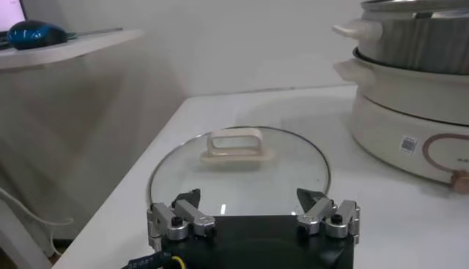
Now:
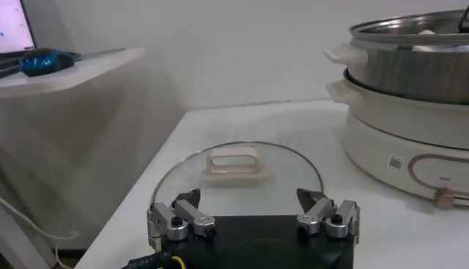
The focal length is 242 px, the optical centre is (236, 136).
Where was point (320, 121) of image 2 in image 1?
[325, 107]
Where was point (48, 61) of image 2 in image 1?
[39, 34]
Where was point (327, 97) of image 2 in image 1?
[335, 82]
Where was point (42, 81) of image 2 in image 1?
[32, 53]
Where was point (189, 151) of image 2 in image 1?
[188, 136]
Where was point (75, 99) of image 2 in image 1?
[71, 84]
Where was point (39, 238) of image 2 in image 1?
[35, 227]
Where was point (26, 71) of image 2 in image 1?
[15, 44]
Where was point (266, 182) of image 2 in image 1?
[269, 166]
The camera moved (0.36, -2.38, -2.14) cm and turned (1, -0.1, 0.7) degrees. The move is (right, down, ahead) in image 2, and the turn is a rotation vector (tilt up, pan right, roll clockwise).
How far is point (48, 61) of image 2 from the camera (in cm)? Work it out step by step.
Match in image 1: (39, 34)
Lens distortion: small
Without the rotation = (39, 34) rotated by (-1, 0.1, -0.7) degrees = (40, 41)
Shift in y = 41 - 61 = -20 px
Pixels from centre = 41 - 136 = -95 px
Depth = (focal length * move down - pixels from centre * move ahead) / shift = (242 * (-2.38) - (-95) * (-2.14)) / (-20) = (-575.96 - 203.3) / (-20) = -779.26 / (-20) = 39.0 cm
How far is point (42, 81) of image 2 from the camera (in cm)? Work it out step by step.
Match in image 1: (32, 53)
Lens distortion: small
Without the rotation = (32, 53) rotated by (-1, 0.1, -0.7) degrees = (33, 60)
Shift in y = 60 - 81 = -21 px
Pixels from centre = 60 - 136 = -76 px
Depth = (focal length * move down - pixels from centre * move ahead) / shift = (242 * (-2.38) - (-76) * (-2.14)) / (-21) = (-575.96 - 162.64) / (-21) = -738.6 / (-21) = 35.2 cm
